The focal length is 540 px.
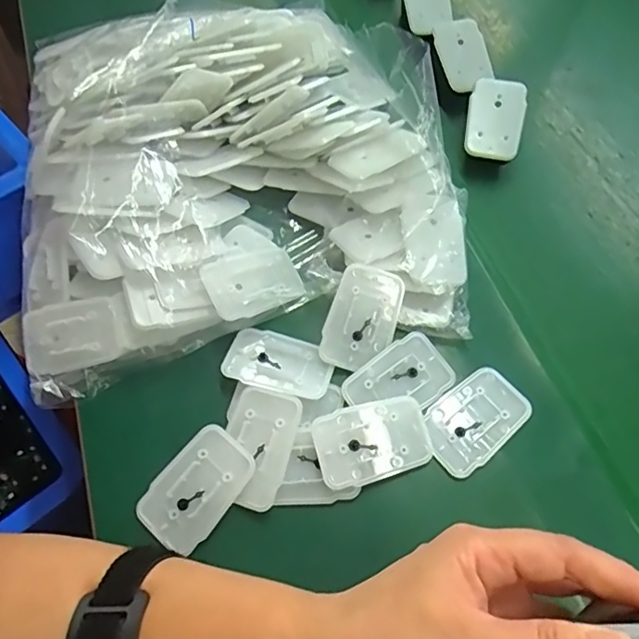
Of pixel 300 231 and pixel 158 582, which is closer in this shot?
pixel 158 582

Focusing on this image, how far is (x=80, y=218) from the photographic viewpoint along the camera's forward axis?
348mm

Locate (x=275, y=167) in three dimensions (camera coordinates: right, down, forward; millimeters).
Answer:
(-34, -116, 414)

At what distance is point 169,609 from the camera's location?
8.96 inches

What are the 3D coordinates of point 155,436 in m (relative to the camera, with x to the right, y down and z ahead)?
(-0.106, 0.075, 0.349)

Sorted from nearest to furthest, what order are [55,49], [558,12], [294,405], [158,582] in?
[158,582] < [294,405] < [55,49] < [558,12]

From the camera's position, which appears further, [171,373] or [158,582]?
[171,373]

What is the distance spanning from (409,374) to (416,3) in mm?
347

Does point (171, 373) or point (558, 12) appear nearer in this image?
point (171, 373)

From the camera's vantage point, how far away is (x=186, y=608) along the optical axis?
0.23 m

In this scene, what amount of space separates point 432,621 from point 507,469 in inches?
5.99

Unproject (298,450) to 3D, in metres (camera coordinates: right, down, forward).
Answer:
(-0.013, 0.079, 0.328)

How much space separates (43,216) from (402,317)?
257mm

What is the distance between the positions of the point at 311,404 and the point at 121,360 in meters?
0.12

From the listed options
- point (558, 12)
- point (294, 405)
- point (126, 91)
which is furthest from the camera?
point (558, 12)

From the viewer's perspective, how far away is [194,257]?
1.177ft

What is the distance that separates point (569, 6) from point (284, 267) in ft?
2.29

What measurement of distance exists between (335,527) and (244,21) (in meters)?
0.36

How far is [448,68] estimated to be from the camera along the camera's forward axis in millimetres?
454

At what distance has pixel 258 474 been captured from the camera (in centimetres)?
31.6

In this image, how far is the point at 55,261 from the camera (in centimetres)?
36.5

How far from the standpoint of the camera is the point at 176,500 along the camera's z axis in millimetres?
317

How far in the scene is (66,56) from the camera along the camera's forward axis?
425 millimetres
